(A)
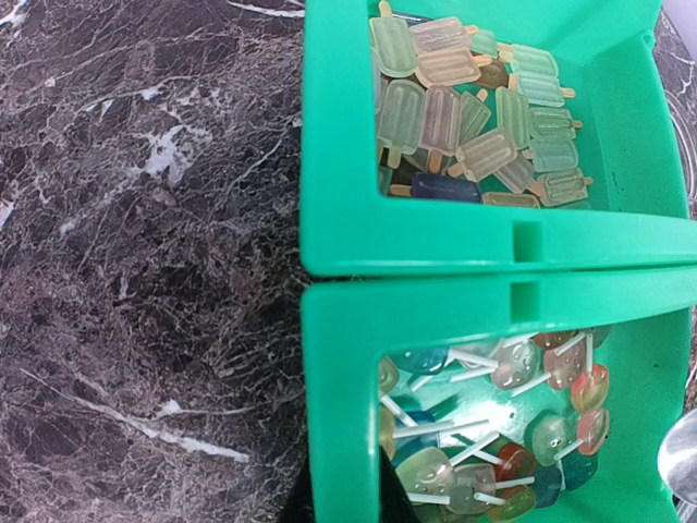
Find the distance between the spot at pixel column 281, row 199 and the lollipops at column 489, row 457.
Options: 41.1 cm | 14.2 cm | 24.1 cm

14.2 cm

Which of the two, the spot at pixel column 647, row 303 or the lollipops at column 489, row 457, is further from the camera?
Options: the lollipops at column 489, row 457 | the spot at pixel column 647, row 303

the lollipops at column 489, row 457

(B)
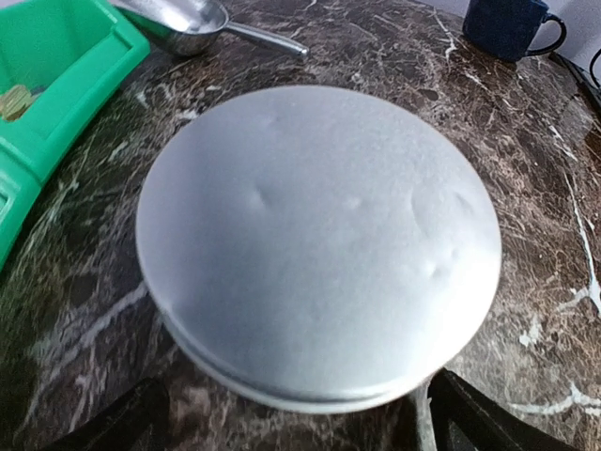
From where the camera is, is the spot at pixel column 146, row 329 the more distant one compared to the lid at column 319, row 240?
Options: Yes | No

Yes

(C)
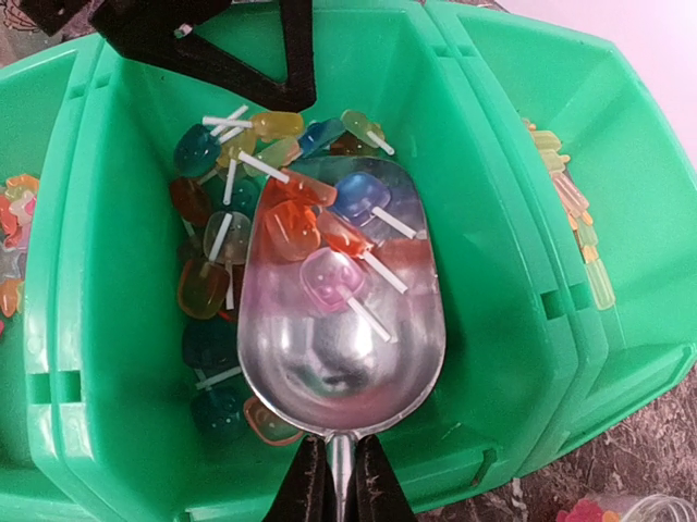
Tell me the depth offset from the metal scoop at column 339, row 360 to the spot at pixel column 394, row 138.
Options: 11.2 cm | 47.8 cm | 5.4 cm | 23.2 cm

5.4 cm

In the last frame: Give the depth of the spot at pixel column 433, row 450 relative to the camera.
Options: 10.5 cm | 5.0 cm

10.5 cm

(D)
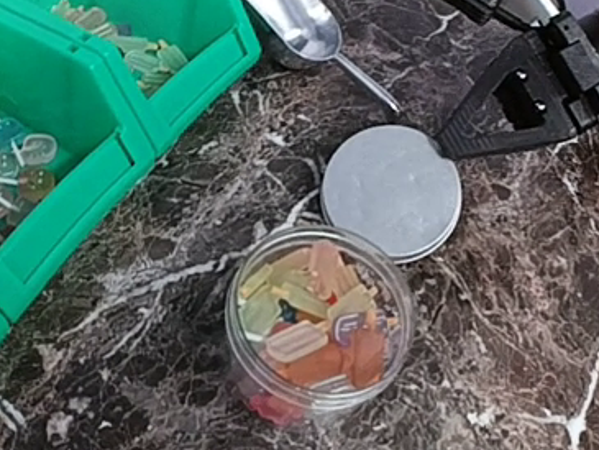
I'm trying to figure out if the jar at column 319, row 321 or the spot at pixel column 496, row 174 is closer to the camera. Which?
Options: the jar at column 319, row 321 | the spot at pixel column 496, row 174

the jar at column 319, row 321

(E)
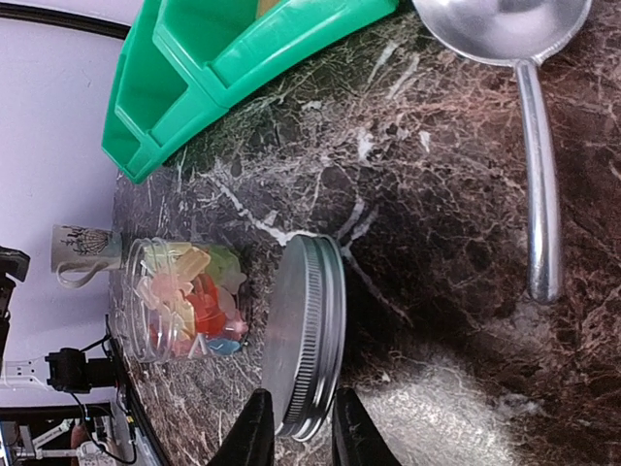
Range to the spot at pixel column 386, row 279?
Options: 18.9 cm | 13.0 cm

13.0 cm

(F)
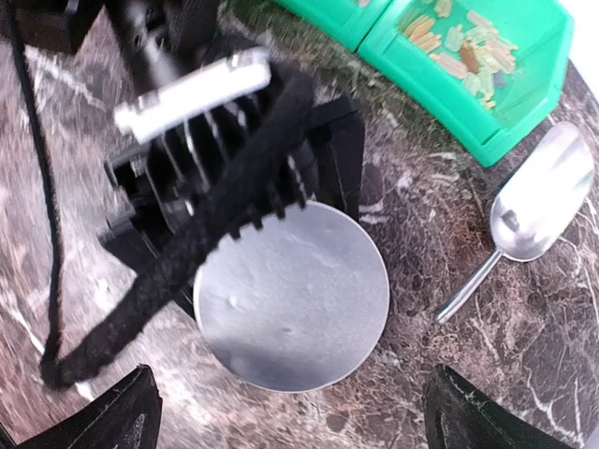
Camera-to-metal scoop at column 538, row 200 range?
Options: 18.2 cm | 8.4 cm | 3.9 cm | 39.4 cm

18.2 cm

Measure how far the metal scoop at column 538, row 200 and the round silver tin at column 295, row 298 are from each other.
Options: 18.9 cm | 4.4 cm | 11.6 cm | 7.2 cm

18.9 cm

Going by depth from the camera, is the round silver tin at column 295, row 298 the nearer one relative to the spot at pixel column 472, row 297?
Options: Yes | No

Yes

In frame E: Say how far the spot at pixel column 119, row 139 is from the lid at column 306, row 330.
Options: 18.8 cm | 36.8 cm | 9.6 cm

36.8 cm

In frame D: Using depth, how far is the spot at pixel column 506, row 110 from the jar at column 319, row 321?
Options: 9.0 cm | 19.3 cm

19.3 cm

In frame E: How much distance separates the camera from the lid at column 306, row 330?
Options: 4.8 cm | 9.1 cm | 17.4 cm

9.1 cm

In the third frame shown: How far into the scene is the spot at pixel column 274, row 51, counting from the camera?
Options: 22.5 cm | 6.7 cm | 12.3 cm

12.3 cm

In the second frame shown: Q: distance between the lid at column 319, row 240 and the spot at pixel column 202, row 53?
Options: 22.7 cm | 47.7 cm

22.7 cm

